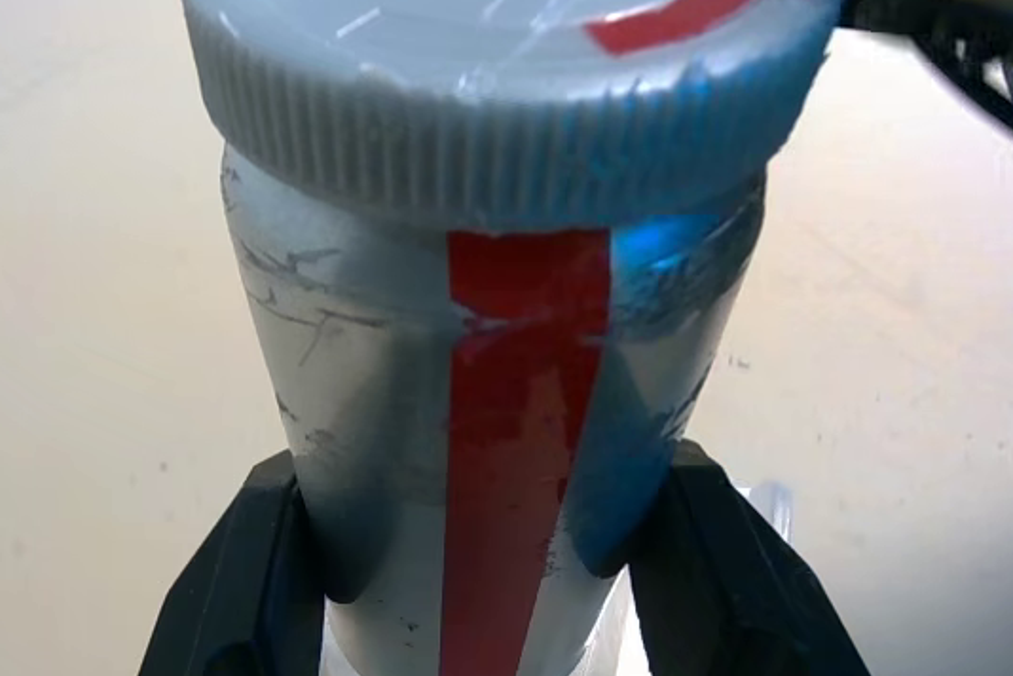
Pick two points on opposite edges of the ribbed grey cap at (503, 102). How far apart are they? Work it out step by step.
Actual size ≈ 4.9 cm
Edges: (203, 102), (803, 102)
Size in pixels = 803 - 203 = 600 px
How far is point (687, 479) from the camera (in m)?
0.101
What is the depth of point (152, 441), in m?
0.257
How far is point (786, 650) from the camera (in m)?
0.077
